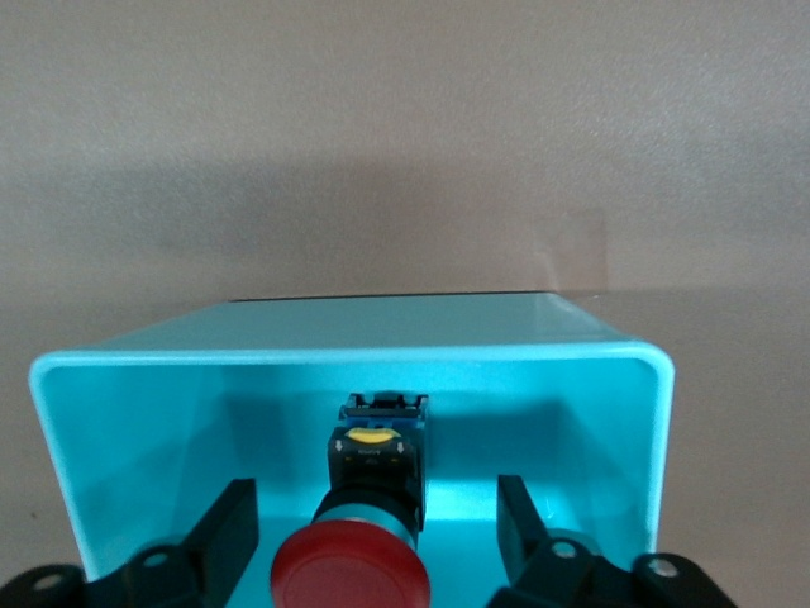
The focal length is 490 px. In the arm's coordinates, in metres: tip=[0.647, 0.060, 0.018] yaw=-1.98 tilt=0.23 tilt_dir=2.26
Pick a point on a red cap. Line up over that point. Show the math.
Red cap: pixel (338, 563)
Spot straight below the gripper: (389, 449)
Offset right in the image ≈ 0.001 m
Offset up in the image ≈ 0.022 m (measured parallel to the ground, though from here the point appears below the landing spot)
Image right, in the arm's axes = (cos(yaw), sin(yaw)) = (cos(-1.98), sin(-1.98)) = (-0.398, -0.917)
Image up, in the arm's axes = (-sin(yaw), cos(yaw)) = (0.917, -0.398)
Move = offset right × image right + offset up × image up = 0.001 × (-0.398, -0.917) + 0.022 × (0.917, -0.398) = (0.020, -0.010) m
New position = tip + move = (0.647, 0.060) + (0.020, -0.010) = (0.667, 0.050) m
Length of the move = √(0.020² + (-0.010)²) = 0.022 m
Lined up before the move (within 0.02 m)? 0.022 ≥ 0.02, so no
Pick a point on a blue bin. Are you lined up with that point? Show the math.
Blue bin: pixel (206, 398)
Spot straight below the gripper: (389, 449)
Offset right in the image ≈ -0.065 m
Offset up in the image ≈ 0.025 m
Image right, in the arm's axes = (cos(yaw), sin(yaw)) = (cos(-1.98), sin(-1.98)) = (-0.398, -0.917)
Image up, in the arm's axes = (-sin(yaw), cos(yaw)) = (0.917, -0.398)
Move = offset right × image right + offset up × image up = -0.065 × (-0.398, -0.917) + 0.025 × (0.917, -0.398) = (0.049, 0.050) m
New position = tip + move = (0.647, 0.060) + (0.049, 0.050) = (0.696, 0.110) m
Length of the move = √(0.049² + 0.050²) = 0.070 m
Lined up (within 0.02 m)? 0.070 ≥ 0.02, so no
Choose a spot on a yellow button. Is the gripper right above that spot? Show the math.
Yellow button: pixel (367, 436)
Spot straight below the gripper: (389, 449)
Offset right in the image ≈ 0.000 m
Offset up in the image ≈ 0.030 m
Image right, in the arm's axes = (cos(yaw), sin(yaw)) = (cos(-1.98), sin(-1.98)) = (-0.398, -0.917)
Image up, in the arm's axes = (-sin(yaw), cos(yaw)) = (0.917, -0.398)
Move = offset right × image right + offset up × image up = 0.000 × (-0.398, -0.917) + 0.030 × (0.917, -0.398) = (0.028, -0.012) m
New position = tip + move = (0.647, 0.060) + (0.028, -0.012) = (0.675, 0.048) m
Length of the move = √(0.028² + (-0.012)²) = 0.030 m
Lined up (within 0.02 m)? 0.030 ≥ 0.02, so no
